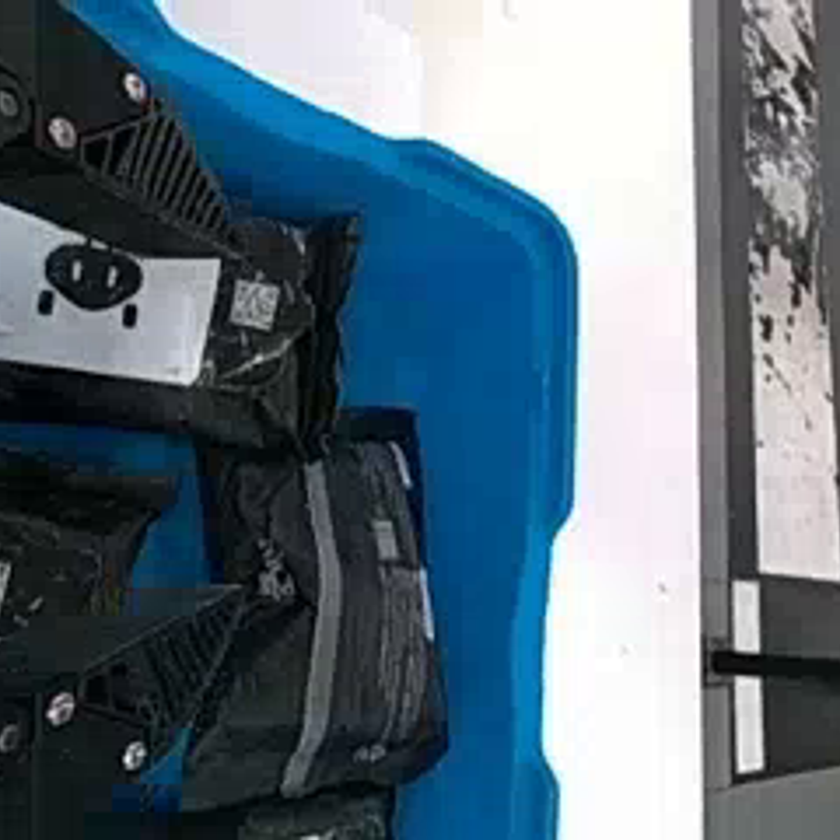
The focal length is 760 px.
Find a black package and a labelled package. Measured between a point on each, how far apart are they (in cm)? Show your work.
Black package: pixel (323, 715), depth: about 23.3 cm
Labelled package: pixel (40, 327), depth: about 20.8 cm
Difference across the image: about 13.7 cm
Depth difference = 23.3 - 20.8 = 2.5 cm
Distance = sqrt(difference across the image^2 + depth difference^2) = sqrt(13.7^2 + 2.5^2) = 13.9 cm
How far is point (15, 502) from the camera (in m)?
0.204
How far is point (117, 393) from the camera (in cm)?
22.3
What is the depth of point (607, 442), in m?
0.403
